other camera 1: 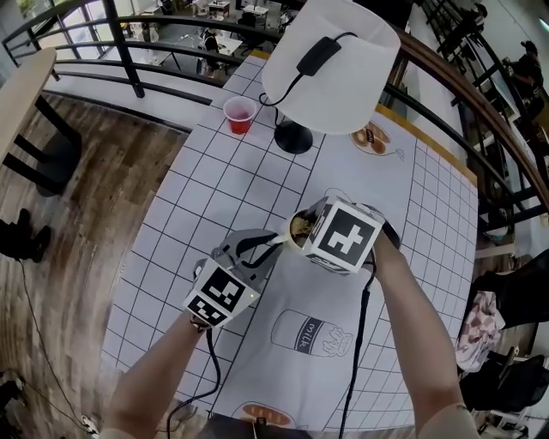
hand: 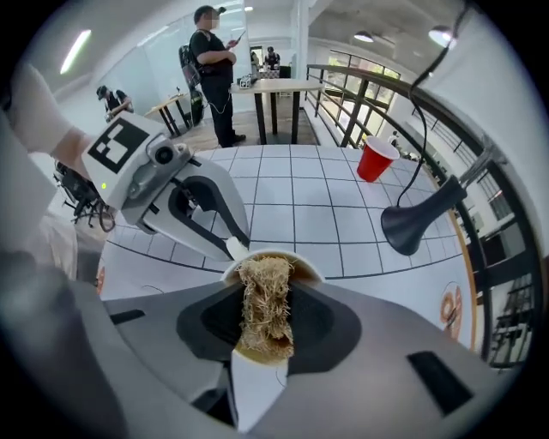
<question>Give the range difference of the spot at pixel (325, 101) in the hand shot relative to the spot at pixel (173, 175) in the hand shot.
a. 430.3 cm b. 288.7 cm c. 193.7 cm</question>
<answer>c.</answer>
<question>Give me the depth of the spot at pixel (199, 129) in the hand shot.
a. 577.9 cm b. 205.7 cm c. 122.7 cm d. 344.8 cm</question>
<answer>b.</answer>
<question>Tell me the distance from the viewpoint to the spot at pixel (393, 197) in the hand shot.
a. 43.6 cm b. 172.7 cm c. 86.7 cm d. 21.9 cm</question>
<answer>d.</answer>
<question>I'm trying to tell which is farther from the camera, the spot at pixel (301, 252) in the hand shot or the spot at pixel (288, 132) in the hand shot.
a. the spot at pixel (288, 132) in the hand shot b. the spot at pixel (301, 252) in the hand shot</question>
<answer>a.</answer>
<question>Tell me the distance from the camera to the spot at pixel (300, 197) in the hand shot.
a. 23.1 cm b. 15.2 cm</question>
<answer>a.</answer>
